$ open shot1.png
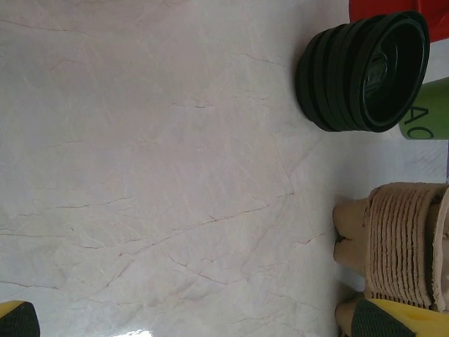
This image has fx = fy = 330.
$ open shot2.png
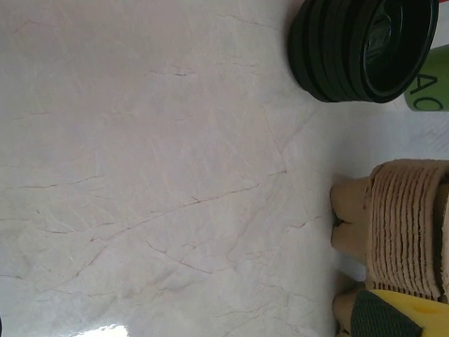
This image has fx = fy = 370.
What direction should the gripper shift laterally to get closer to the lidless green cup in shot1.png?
Right
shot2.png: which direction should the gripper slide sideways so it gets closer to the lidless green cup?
Right
